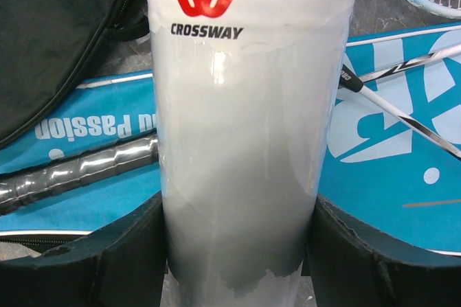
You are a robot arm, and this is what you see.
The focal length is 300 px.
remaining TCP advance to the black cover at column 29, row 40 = 4.1 inches
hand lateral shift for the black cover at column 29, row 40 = Left: 5.5 inches
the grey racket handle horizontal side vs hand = Left
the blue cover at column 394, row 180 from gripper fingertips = 7.1 inches
